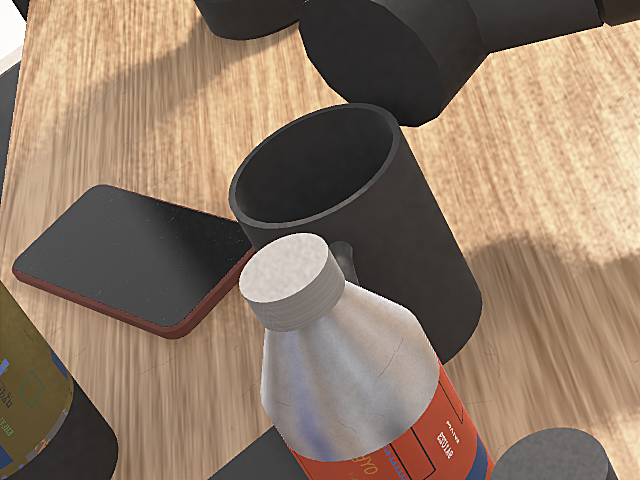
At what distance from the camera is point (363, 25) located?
1.891ft

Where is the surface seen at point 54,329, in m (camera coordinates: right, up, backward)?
(-0.134, -0.045, -0.746)

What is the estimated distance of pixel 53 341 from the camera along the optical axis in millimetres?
738

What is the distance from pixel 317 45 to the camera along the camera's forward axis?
1.983 ft

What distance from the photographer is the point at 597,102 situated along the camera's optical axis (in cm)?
69.6

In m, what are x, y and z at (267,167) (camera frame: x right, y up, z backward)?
(-0.022, 0.030, -0.613)

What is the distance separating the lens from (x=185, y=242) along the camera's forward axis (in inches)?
29.09

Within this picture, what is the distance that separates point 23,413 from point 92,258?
17.6 cm

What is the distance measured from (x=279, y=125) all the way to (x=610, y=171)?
214 mm

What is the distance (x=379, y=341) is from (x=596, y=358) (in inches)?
5.83

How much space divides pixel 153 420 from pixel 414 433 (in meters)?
0.222

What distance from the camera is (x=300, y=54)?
33.47 inches

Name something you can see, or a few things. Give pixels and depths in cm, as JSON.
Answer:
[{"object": "mug", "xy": [368, 226], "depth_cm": 56.1}, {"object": "phone", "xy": [138, 259], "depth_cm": 74.5}]

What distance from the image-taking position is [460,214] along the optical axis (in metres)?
0.676

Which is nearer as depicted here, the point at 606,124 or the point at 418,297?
the point at 418,297

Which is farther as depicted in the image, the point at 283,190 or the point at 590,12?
the point at 283,190

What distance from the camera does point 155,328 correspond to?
69.7 cm
